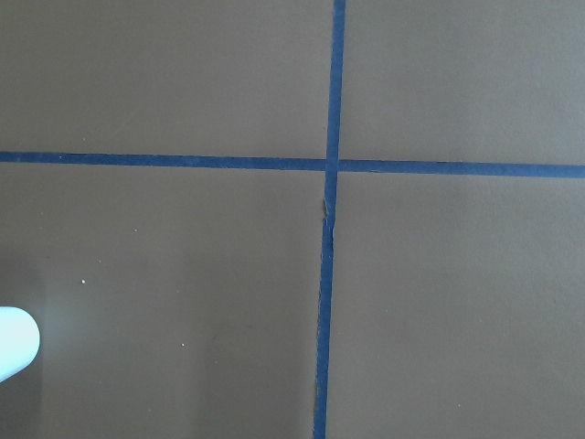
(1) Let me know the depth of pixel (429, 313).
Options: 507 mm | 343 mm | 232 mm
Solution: 343 mm
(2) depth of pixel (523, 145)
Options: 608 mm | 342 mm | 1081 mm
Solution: 342 mm
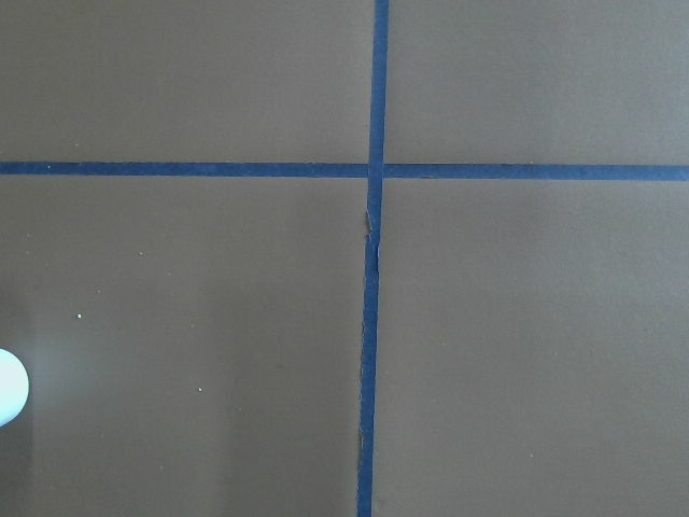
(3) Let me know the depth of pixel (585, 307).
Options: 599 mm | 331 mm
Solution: 331 mm
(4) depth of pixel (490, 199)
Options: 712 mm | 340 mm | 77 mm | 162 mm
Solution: 340 mm
